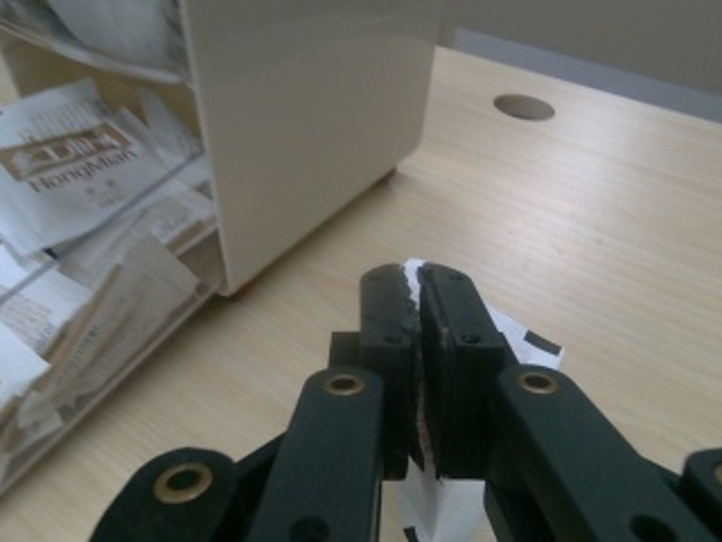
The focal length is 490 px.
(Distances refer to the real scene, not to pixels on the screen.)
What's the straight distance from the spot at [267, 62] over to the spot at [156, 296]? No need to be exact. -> ~9 cm
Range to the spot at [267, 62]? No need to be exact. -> ~16 cm
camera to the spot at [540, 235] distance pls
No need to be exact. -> ~27 cm
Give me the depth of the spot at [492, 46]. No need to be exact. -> ~177 cm
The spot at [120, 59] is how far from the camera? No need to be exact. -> ~14 cm
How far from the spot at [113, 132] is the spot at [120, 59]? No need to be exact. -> ~6 cm
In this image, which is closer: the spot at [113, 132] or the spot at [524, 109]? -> The spot at [113, 132]
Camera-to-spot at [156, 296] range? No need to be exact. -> ~16 cm
